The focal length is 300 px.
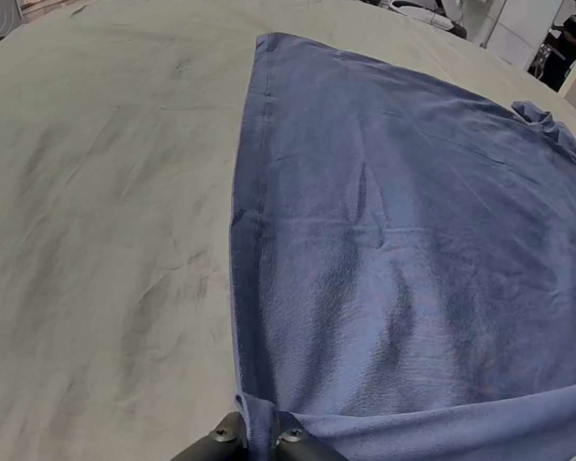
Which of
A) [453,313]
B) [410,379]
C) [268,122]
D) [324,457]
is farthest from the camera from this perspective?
[268,122]

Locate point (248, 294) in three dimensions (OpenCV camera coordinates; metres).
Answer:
(-0.019, 0.030, 0.140)

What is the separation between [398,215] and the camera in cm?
19.0

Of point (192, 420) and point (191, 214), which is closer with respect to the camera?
point (192, 420)

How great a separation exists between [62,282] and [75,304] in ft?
0.057

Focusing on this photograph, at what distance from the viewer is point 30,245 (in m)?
0.135

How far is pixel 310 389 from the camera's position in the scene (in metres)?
0.116

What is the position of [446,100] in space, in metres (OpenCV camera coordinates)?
(0.205, -0.176, 0.340)

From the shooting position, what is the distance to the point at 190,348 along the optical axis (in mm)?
121

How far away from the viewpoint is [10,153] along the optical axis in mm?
183

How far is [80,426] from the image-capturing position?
89mm

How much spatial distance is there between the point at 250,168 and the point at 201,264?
0.076m

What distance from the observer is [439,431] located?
10.4 cm

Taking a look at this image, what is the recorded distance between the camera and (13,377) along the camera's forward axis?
92mm

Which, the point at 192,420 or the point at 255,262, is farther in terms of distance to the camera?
the point at 255,262

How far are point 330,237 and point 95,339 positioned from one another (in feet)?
0.442

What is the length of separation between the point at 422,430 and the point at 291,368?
68 millimetres

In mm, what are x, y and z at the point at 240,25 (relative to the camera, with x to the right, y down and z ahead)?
(-61, -315, 390)

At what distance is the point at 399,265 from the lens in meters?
0.166

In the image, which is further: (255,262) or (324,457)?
(255,262)

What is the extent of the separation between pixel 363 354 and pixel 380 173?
13.2cm

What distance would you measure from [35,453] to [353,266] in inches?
7.42

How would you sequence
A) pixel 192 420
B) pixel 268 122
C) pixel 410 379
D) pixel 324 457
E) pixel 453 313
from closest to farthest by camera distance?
pixel 324 457 → pixel 192 420 → pixel 410 379 → pixel 453 313 → pixel 268 122
